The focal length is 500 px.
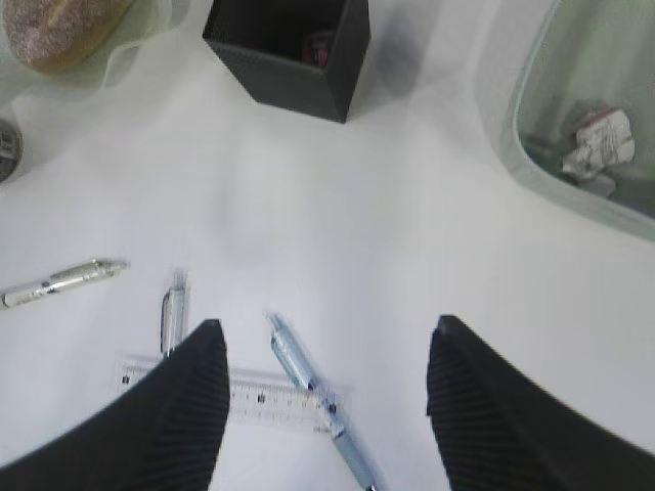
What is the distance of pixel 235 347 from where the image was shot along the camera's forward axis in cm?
36.7

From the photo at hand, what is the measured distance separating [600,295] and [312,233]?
0.654 ft

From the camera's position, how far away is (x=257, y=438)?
1.180ft

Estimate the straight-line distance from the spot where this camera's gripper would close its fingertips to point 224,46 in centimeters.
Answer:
20.4

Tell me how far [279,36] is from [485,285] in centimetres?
23.3

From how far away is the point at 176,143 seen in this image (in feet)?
1.26

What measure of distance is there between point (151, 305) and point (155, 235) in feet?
0.17

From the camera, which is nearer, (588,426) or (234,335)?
(588,426)

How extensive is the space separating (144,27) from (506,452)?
406 mm

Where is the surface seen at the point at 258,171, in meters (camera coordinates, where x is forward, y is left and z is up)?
(0.375, 0.053, 0.041)

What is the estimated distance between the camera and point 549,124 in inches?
13.70

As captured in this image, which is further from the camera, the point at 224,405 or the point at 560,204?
the point at 560,204

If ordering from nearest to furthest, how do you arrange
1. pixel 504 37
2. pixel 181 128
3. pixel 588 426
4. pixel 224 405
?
pixel 588 426 < pixel 224 405 < pixel 504 37 < pixel 181 128

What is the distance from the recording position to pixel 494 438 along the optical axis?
3.13 inches

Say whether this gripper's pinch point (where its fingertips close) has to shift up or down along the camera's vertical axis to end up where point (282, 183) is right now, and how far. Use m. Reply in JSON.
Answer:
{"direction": "up", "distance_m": 0.057}

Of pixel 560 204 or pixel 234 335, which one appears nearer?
pixel 560 204

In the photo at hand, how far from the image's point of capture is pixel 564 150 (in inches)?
13.57

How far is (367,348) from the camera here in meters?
0.35

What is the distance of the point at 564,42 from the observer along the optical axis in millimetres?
349

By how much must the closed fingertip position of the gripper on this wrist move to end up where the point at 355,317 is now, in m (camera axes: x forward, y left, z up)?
(0.237, -0.020, -0.040)

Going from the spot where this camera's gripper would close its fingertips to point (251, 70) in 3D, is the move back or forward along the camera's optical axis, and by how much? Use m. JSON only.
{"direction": "forward", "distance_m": 0.180}

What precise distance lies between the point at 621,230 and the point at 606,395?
0.11 meters

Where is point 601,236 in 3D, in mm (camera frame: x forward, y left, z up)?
(341, -183, -7)

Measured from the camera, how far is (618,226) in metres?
0.32

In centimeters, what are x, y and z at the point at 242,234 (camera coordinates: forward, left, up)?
(37.3, 6.5, -0.6)

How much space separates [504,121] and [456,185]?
0.174 feet

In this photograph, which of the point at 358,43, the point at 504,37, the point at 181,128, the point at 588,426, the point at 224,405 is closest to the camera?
the point at 588,426
